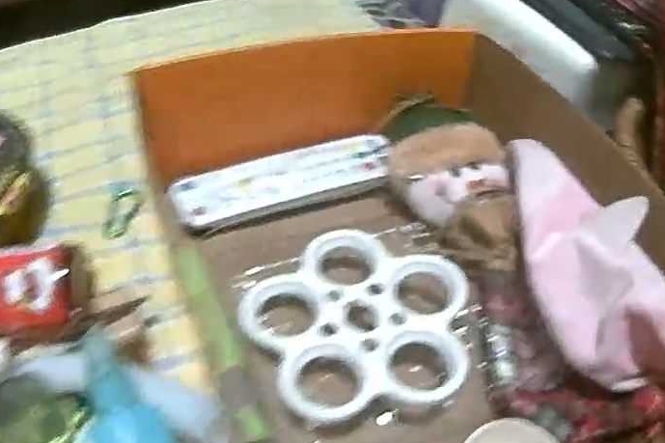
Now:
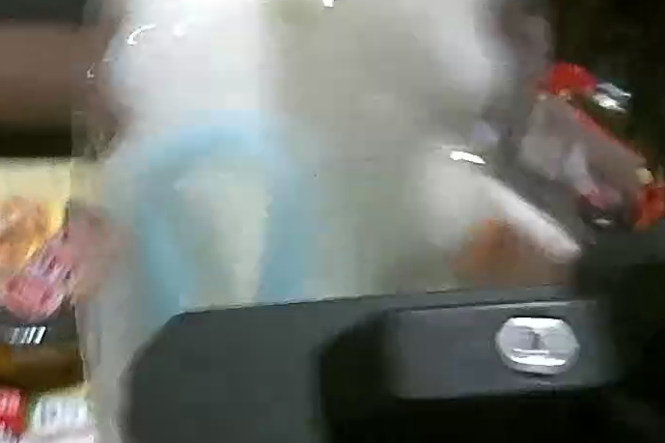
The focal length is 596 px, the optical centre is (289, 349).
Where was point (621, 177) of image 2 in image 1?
out of view
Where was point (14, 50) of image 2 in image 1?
out of view
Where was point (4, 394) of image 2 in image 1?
out of view
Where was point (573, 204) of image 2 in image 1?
[589, 6]
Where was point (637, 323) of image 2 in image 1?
moved
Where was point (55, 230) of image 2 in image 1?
out of view
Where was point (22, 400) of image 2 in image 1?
out of view
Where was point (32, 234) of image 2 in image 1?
out of view
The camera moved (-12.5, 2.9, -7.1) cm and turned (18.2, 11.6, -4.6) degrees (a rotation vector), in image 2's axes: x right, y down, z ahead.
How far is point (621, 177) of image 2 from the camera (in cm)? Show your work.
In image 1: out of view, so can't triangulate
Depth ≈ 52.8 cm
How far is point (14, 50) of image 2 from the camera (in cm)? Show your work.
In image 1: out of view, so can't triangulate
Depth ≈ 93.0 cm
